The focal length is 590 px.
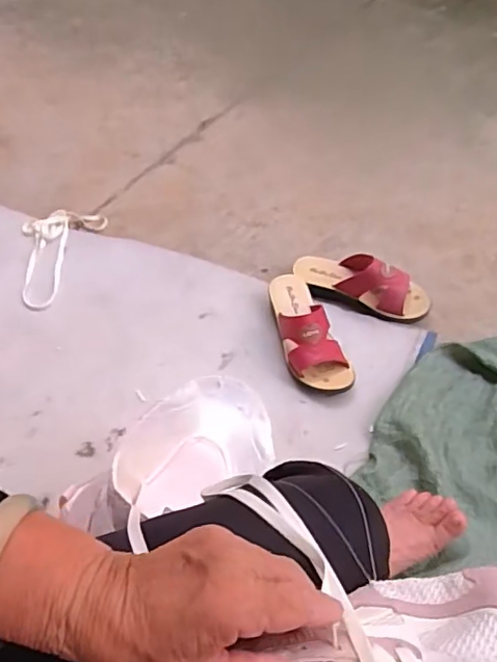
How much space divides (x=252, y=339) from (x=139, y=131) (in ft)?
2.027

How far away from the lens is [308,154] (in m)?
1.213

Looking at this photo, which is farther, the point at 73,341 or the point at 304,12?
the point at 304,12

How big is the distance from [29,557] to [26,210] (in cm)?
105.2

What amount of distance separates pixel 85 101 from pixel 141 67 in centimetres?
17.9

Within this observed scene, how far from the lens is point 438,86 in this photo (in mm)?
1398

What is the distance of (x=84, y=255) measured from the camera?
1.097 m

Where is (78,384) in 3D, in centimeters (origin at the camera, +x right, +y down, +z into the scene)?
(-26.7, 8.8, 92.5)

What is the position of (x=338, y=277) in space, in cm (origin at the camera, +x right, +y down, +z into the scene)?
(14.7, -8.1, 100.5)

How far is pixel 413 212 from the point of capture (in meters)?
1.139

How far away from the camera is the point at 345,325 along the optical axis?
0.966 metres

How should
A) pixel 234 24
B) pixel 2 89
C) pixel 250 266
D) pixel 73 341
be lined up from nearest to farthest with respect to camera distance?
pixel 73 341 < pixel 250 266 < pixel 2 89 < pixel 234 24

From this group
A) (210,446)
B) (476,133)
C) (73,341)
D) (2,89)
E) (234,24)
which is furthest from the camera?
(234,24)

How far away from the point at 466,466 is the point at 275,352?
0.336m

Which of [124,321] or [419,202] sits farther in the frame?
[419,202]

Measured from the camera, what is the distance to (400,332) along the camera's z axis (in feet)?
3.165

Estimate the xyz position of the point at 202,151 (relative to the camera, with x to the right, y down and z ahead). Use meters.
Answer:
(-0.098, -0.360, 1.289)

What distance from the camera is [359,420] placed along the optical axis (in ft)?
2.833

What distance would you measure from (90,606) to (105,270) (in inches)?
33.71

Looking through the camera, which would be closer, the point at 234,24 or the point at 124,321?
the point at 124,321

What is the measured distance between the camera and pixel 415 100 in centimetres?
136.8

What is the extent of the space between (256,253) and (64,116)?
584mm

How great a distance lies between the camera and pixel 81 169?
4.151ft
